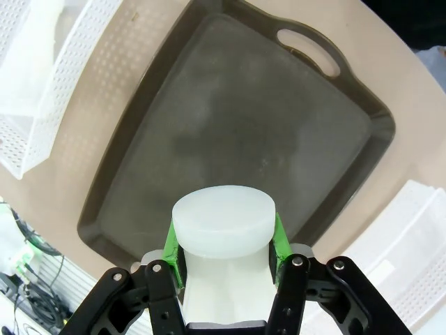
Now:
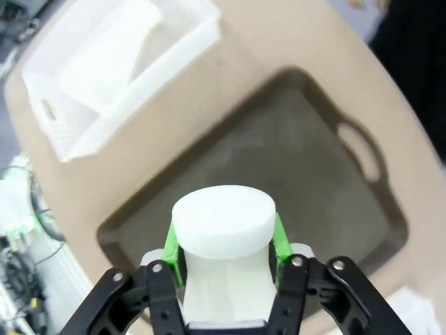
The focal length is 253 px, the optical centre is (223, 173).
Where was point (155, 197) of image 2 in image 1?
[118, 173]
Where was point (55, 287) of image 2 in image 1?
[76, 299]
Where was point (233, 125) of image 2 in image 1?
[165, 71]
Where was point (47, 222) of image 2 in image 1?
[43, 242]
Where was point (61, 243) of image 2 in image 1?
[62, 256]
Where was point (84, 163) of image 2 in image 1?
[44, 170]
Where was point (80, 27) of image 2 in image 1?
out of view
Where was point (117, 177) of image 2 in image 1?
[77, 170]
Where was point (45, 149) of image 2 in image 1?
[8, 174]
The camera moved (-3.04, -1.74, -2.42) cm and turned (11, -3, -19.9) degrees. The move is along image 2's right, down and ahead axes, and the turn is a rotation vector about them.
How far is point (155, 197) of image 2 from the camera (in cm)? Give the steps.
In image 1: (118, 173)
Lens distortion: too large to triangulate
Depth ≈ 34.8 cm
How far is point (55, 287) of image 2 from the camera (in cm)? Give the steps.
In image 1: (76, 299)
Lens distortion: too large to triangulate
Depth ≈ 58.6 cm
